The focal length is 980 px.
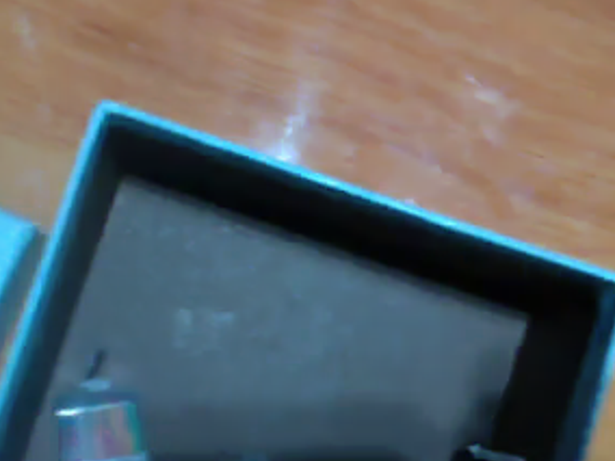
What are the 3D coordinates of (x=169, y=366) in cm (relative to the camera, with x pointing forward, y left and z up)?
(29.8, 4.2, -4.2)

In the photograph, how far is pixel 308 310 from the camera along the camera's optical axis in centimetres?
30.4

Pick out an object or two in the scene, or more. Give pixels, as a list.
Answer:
- box (343, 206)

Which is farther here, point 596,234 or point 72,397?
point 596,234

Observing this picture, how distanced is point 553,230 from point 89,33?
0.159m

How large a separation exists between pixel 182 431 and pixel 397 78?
0.130m

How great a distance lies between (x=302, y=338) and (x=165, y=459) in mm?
56

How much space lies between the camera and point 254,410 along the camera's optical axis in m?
0.298

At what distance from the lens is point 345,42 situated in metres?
0.318

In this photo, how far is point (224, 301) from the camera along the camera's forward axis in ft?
0.990

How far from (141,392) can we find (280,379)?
0.140ft

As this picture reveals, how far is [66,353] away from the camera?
0.295 metres

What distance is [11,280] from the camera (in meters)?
0.273

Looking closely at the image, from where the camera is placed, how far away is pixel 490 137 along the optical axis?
31.8 centimetres

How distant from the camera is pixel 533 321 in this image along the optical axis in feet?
1.002

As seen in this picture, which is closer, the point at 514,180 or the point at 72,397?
the point at 72,397

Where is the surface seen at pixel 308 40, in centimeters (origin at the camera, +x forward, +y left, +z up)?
(31.7, 0.0, 6.1)
